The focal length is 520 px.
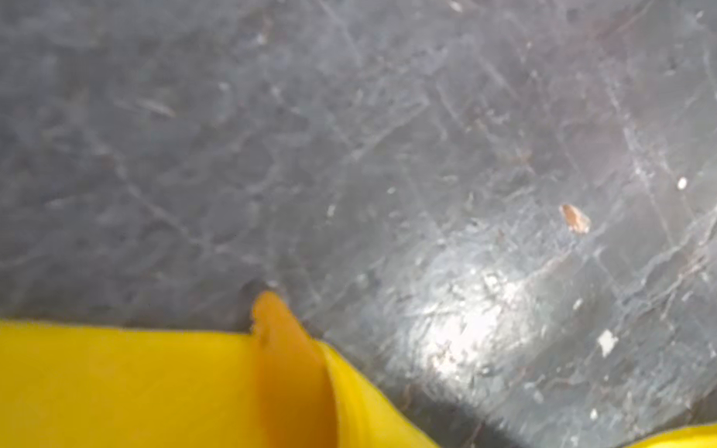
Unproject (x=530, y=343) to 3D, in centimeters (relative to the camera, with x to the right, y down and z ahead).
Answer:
(3.0, 2.0, 8.7)

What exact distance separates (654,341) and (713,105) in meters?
0.045

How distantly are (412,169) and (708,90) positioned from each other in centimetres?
5.8

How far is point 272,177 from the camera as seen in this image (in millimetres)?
75

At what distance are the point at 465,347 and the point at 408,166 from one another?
0.030 m

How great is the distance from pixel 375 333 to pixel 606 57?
56 millimetres

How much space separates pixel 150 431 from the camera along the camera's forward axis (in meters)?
0.077

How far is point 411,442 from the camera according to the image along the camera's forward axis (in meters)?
0.084

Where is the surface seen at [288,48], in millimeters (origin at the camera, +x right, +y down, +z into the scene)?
(-8, -21, 72)

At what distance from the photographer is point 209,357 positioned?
0.078 m

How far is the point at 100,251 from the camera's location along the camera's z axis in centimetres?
7.4

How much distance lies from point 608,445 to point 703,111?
6.5cm

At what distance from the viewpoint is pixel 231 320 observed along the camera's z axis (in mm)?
78

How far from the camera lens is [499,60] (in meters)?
0.076

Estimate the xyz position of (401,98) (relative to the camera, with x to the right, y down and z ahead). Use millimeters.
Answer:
(7, -17, 75)

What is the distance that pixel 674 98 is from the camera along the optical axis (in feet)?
0.269

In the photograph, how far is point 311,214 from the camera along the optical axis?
0.077 m

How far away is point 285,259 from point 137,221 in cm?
1.7
